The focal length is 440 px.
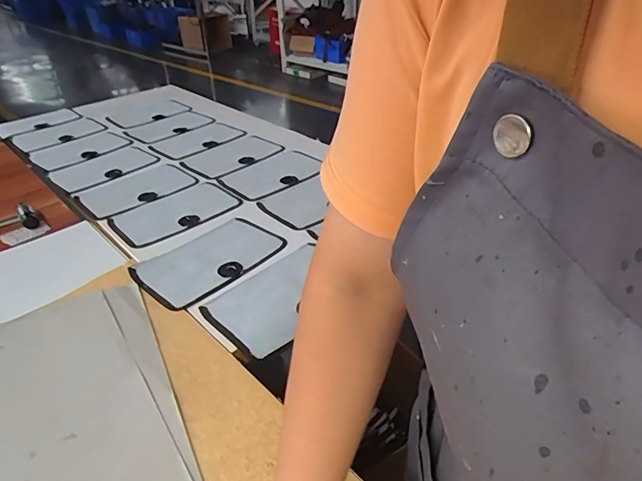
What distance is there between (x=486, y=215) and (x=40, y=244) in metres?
0.817

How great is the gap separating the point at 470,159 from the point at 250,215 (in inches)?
26.41

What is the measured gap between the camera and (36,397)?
497 millimetres

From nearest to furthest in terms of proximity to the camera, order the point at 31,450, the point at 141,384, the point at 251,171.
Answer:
the point at 31,450 → the point at 141,384 → the point at 251,171

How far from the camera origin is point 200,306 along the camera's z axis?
0.618 m

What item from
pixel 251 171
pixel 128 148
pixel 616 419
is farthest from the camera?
pixel 128 148

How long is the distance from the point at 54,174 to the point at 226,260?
1.784 ft

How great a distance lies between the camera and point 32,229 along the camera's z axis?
0.793m

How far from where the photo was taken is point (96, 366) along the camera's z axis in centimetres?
53.6

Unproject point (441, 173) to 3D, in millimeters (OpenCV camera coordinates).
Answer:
(49, -27, 180)

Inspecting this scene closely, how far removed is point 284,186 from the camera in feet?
2.934

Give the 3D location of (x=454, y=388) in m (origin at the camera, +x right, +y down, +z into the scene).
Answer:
(0.054, 0.060, 0.179)

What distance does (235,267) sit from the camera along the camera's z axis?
0.683 metres

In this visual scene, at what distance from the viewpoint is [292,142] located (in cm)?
104.4

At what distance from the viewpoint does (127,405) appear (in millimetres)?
495

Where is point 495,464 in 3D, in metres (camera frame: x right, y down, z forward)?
(0.065, 0.084, 0.167)

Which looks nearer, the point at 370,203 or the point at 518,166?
the point at 518,166

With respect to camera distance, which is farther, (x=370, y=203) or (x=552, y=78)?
(x=370, y=203)

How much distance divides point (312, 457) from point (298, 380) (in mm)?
53

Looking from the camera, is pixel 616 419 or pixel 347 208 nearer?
pixel 616 419

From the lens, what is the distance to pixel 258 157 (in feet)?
3.282

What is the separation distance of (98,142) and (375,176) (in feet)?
3.520

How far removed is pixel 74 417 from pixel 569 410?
50.3 cm
